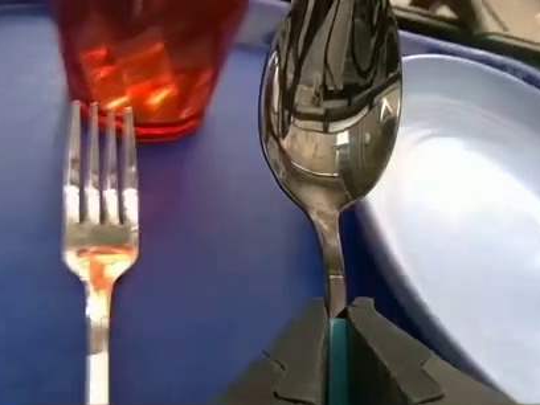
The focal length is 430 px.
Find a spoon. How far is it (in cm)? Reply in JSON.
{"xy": [332, 91], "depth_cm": 10.7}
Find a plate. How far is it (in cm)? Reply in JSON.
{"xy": [503, 238], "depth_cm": 23.0}
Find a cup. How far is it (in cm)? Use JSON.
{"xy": [147, 60], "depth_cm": 16.8}
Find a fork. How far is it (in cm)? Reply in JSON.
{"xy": [98, 252], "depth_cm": 14.8}
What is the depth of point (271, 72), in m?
0.106
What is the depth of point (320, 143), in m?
0.109
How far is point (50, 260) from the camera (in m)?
0.142
